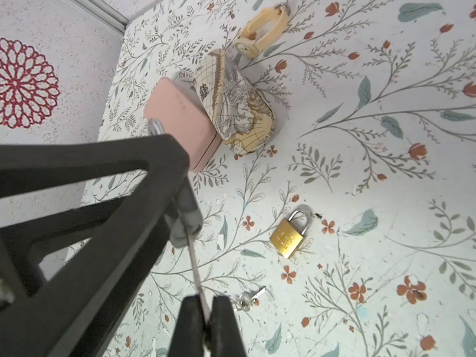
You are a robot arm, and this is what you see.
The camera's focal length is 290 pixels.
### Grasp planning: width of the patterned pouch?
58 mm

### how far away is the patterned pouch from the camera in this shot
320 mm

